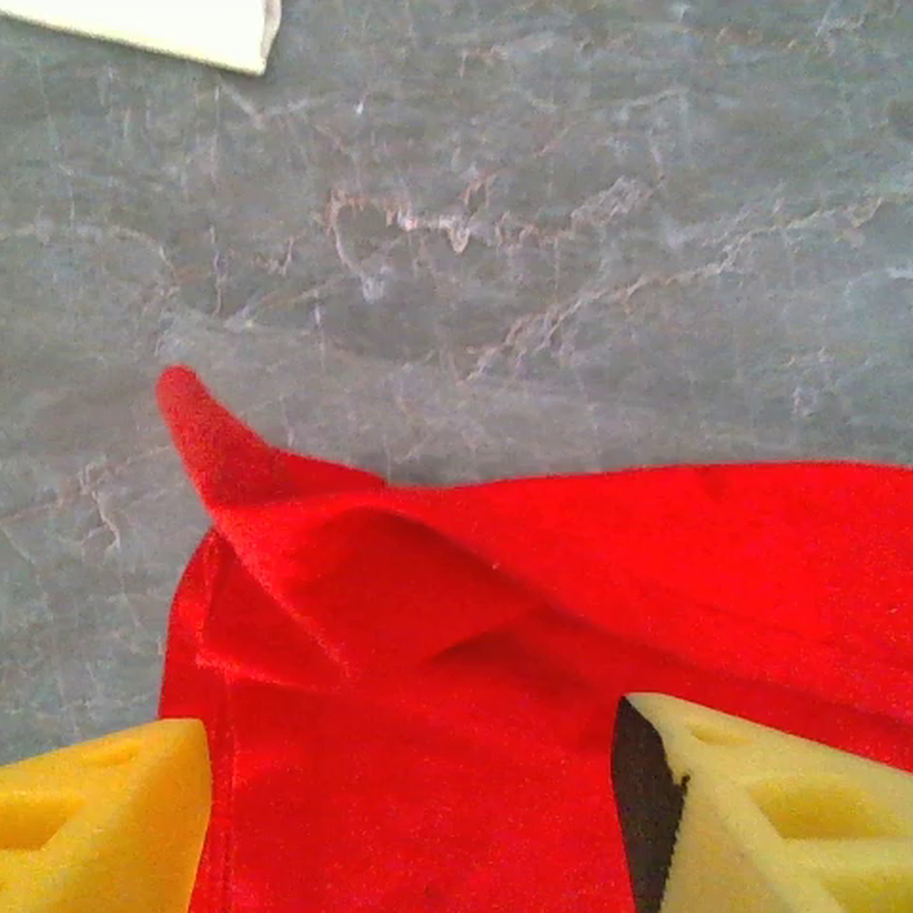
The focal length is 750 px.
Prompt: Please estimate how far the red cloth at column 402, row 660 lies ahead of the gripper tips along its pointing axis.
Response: Looks like 2.6 inches.

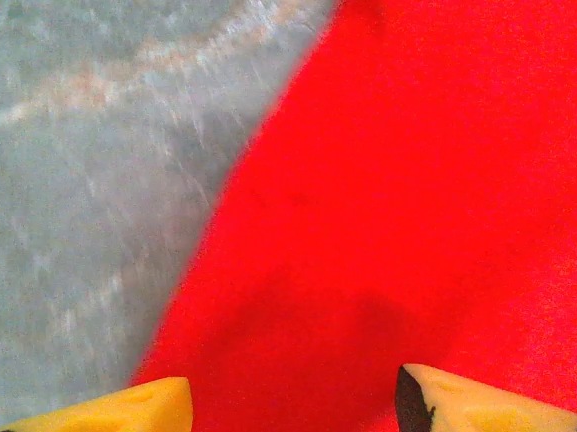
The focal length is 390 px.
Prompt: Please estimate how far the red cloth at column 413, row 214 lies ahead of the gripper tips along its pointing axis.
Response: Looks like 1.2 inches.

